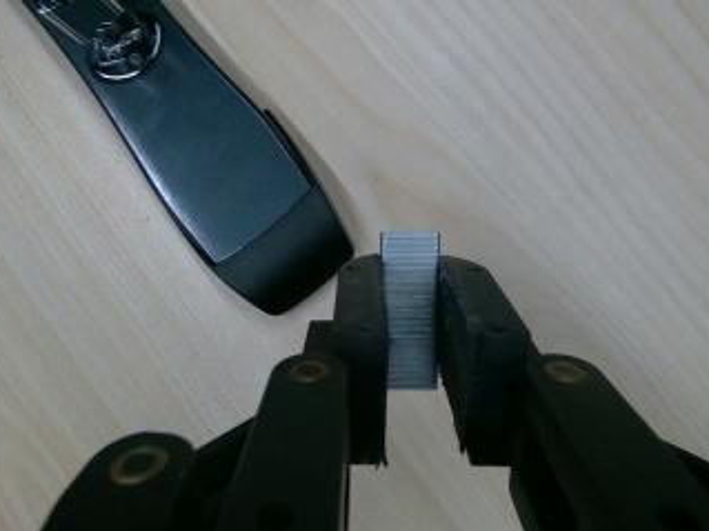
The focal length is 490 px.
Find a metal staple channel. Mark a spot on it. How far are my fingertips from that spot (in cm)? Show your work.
Where the fingertips would meet: at (406, 294), depth ≈ 11.2 cm
Metal staple channel: at (410, 247), depth ≈ 10.4 cm
Forward = object depth - fingertip depth = 10.4 - 11.2 = -0.8 cm
Right of the fingertips ≈ 0.0 cm
Down from the fingertips ≈ -1.1 cm
Distance = sqrt(forward^2 + right^2 + down^2) = sqrt((-0.8)^2 + 0.0^2 + (-1.1)^2) = 1.4 cm
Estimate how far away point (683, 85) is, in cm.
17.3
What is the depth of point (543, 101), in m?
0.177
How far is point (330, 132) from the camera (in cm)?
18.2
